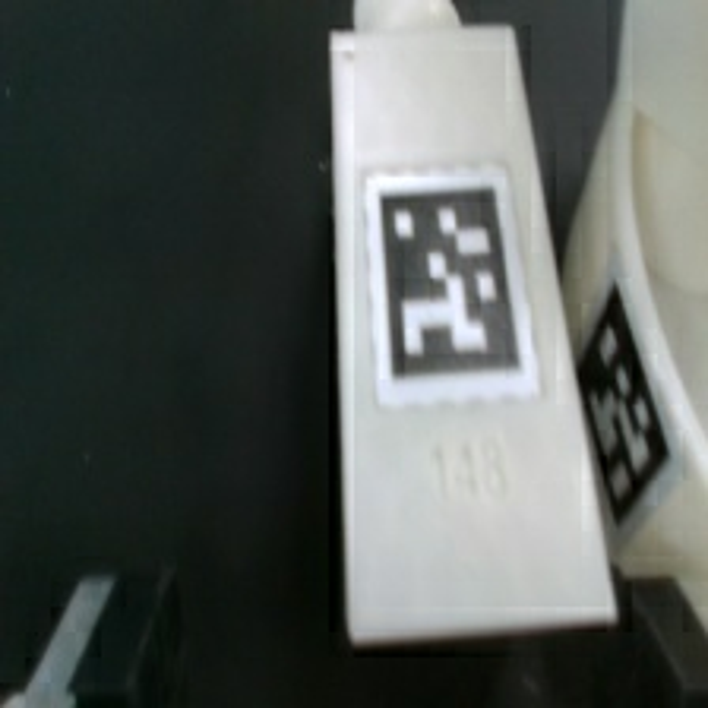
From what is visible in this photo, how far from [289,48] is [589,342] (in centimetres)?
9.0

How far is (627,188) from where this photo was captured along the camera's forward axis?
0.296ft

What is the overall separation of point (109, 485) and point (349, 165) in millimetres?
62

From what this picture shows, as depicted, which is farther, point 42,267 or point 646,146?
point 42,267

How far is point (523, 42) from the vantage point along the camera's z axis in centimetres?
14.2

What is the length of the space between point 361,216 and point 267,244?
4.4cm

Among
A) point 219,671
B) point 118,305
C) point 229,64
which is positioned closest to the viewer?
point 219,671

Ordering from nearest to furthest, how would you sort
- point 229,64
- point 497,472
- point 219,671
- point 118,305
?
1. point 497,472
2. point 219,671
3. point 118,305
4. point 229,64

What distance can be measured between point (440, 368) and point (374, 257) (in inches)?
0.60

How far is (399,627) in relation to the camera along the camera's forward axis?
6.5 cm

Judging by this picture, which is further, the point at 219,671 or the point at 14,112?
the point at 14,112

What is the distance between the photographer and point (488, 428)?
7.3cm

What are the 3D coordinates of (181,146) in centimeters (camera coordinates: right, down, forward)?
(-4.6, -2.9, 12.9)

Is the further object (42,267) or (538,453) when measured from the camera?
(42,267)

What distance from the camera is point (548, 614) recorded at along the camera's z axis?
0.214 feet

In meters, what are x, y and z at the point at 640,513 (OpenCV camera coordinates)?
(0.049, 0.016, 0.088)

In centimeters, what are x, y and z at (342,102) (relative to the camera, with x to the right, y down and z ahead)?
(-0.3, -2.5, 9.1)

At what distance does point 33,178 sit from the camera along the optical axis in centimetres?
12.6

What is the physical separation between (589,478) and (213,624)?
6.8cm

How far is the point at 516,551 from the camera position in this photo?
6.8 centimetres

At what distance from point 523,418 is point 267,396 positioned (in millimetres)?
57

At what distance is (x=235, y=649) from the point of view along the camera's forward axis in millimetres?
94

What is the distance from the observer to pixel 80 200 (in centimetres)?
12.4
